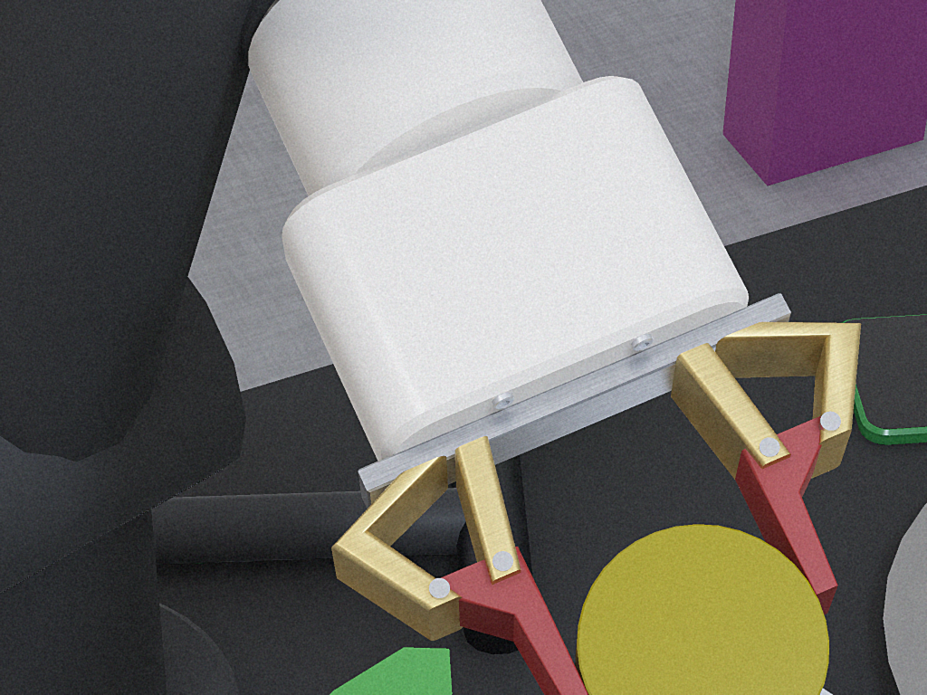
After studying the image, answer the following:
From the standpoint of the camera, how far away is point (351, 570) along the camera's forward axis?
0.62 metres

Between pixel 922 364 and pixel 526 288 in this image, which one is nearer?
pixel 526 288

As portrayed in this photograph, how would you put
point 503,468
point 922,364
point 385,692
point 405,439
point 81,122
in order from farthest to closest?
point 922,364 → point 503,468 → point 81,122 → point 405,439 → point 385,692

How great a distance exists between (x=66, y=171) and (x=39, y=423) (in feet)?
0.41

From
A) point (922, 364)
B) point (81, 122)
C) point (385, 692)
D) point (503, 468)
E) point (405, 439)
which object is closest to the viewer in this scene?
point (385, 692)

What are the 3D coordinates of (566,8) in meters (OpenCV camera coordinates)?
(0.092, -0.304, 2.546)

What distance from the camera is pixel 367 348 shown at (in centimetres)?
62.9

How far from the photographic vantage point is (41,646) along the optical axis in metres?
0.89

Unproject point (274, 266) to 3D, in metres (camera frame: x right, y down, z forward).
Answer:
(-0.152, -0.065, 2.277)

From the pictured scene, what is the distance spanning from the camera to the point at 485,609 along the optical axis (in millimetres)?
616

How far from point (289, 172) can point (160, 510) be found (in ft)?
4.40

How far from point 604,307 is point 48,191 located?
16.1 centimetres

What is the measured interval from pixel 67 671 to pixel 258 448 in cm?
22.2

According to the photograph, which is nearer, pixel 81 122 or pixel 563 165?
pixel 563 165

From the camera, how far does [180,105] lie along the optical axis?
26.90 inches

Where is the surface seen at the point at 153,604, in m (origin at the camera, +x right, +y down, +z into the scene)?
(-0.100, 0.083, 0.918)

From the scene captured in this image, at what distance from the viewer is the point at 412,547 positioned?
104.8cm

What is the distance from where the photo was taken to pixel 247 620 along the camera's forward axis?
1038mm

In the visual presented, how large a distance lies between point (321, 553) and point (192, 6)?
42.9 centimetres

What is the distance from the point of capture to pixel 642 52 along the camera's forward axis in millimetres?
2498

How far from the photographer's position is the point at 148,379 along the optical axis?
818 mm

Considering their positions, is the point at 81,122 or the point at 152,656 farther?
the point at 152,656

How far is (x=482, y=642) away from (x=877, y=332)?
23.3 centimetres
